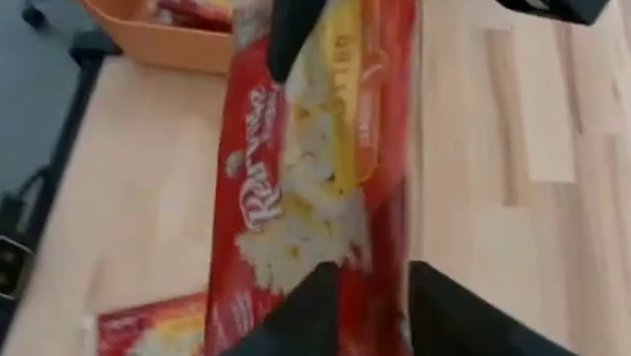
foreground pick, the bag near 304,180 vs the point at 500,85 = bag near 304,180
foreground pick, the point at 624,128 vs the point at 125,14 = point at 624,128
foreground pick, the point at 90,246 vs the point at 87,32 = point at 90,246
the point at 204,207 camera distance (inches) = 17.1
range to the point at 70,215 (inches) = 17.5
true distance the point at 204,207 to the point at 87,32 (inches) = 10.1
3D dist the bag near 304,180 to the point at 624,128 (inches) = 16.5
